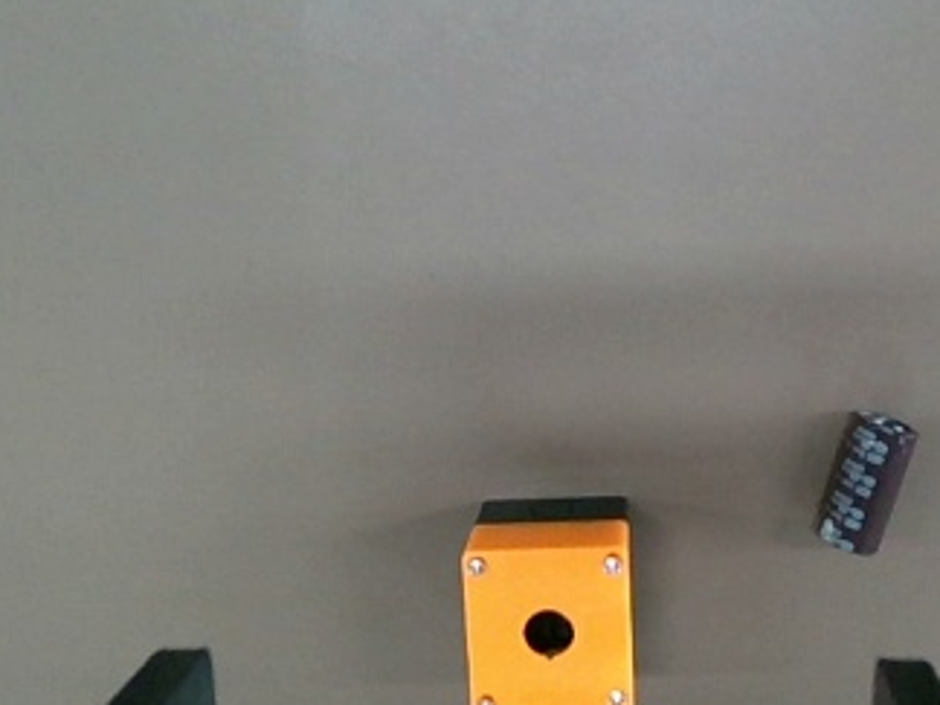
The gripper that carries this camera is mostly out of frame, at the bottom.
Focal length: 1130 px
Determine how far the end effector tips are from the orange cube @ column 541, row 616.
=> 34.3 centimeters
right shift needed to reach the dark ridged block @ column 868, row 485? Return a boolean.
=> true
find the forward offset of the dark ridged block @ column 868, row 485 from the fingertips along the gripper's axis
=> 34.0 centimeters
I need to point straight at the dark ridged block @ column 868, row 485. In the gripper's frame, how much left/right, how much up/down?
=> right by 12.4 centimeters, down by 7.5 centimeters
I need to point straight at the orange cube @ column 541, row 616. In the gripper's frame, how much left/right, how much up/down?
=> left by 2.5 centimeters, down by 12.7 centimeters
